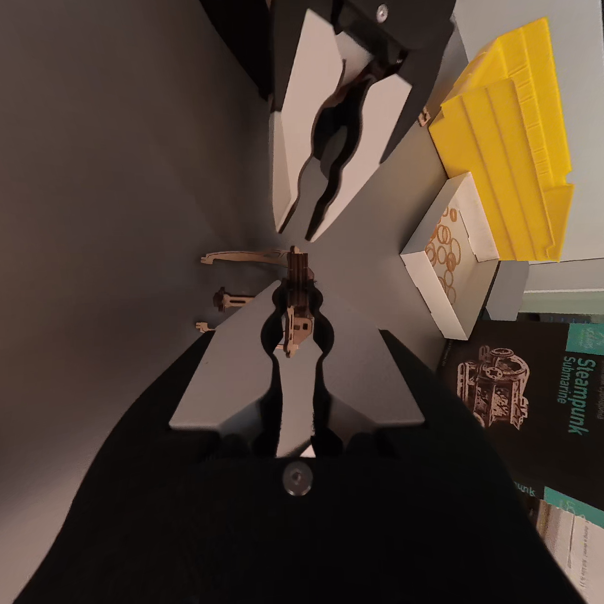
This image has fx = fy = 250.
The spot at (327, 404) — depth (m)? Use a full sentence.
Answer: From the viewpoint of this photo, the spot at (327, 404) is 0.071 m away.
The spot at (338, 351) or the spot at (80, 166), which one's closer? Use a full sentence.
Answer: Comparing how far the spot at (80, 166) and the spot at (338, 351) are from the camera, the nearer is the spot at (338, 351).
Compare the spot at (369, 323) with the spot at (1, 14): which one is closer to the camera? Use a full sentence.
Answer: Between the spot at (369, 323) and the spot at (1, 14), the one more in the foreground is the spot at (369, 323).
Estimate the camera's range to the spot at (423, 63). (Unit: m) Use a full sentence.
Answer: Looking through the camera, the spot at (423, 63) is about 0.138 m away.
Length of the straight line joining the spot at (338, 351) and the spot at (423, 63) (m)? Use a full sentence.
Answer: The spot at (338, 351) and the spot at (423, 63) sit about 0.164 m from each other.
